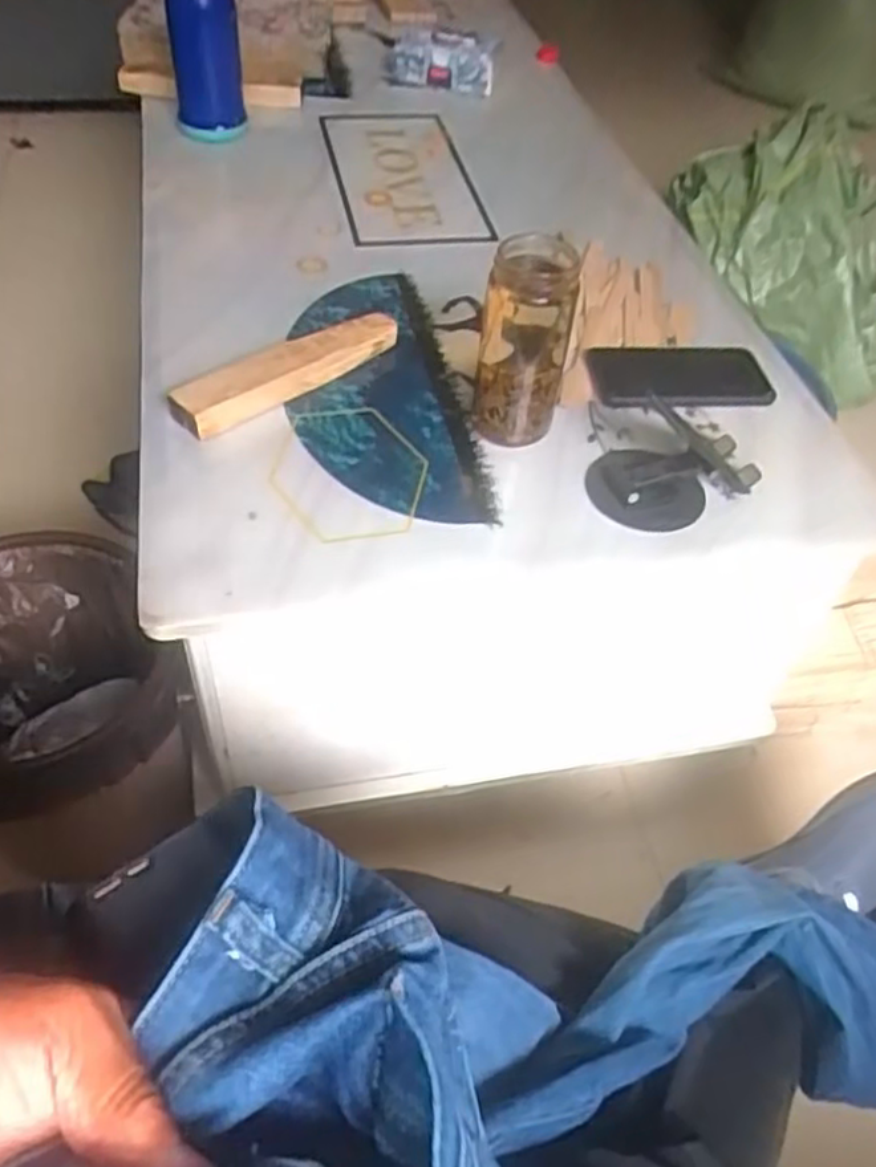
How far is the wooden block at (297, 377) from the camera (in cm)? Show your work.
Edges: (177, 420), (394, 321)
Actual span ≈ 20.4 cm
Span in pixels = √((394 − 177)² + (420 − 321)²) = 239 px
Focal length ≈ 890 px
Distance = focal length × actual span ÷ span in pixels = 890 × 20.4 ÷ 239 = 76.0 cm
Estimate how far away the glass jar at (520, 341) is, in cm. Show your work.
Edges: (543, 234), (503, 447)
Actual span ≈ 17.2 cm
Span in pixels = √((543 − 503)² + (447 − 234)²) = 217 px
Distance = focal length × actual span ÷ span in pixels = 890 × 17.2 ÷ 217 = 70.5 cm
